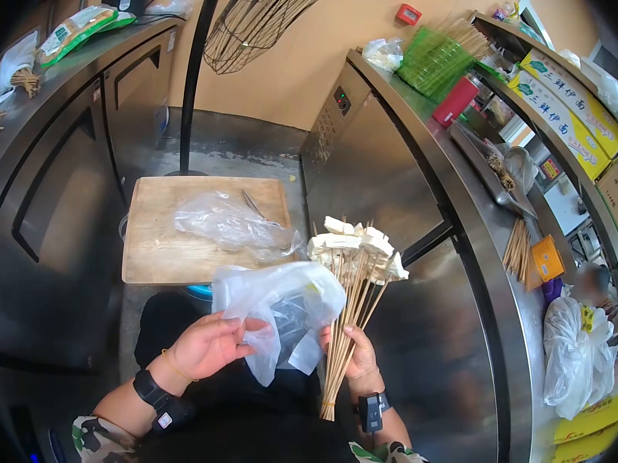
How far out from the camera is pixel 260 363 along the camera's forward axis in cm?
33.0

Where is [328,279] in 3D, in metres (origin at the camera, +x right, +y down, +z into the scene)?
(0.024, 0.062, 0.300)

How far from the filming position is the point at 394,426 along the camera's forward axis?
28.2cm

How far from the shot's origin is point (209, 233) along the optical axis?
500 millimetres

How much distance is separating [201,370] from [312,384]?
0.933ft

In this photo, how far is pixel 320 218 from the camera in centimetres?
98.9

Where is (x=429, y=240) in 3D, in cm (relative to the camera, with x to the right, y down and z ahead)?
(25.9, 1.8, 46.5)

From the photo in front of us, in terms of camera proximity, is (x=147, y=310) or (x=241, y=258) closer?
(x=147, y=310)

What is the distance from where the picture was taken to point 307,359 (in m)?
0.37

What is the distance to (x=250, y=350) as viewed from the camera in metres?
0.30

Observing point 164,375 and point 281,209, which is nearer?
point 164,375

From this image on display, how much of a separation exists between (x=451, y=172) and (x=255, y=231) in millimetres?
450

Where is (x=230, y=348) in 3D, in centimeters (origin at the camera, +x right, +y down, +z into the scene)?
(-10.8, 16.1, 28.7)

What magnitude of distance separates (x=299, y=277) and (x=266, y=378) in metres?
0.19

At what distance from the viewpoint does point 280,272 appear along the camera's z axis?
0.31 m

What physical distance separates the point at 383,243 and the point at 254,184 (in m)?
0.47

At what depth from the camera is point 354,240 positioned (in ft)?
1.23

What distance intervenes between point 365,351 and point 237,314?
22.1cm

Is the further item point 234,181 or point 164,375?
point 234,181

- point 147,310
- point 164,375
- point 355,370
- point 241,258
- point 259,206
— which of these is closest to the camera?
point 164,375

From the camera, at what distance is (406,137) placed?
1.780ft

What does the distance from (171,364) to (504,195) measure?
65.9cm

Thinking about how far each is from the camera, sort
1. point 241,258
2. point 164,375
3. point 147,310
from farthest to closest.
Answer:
point 241,258 → point 147,310 → point 164,375
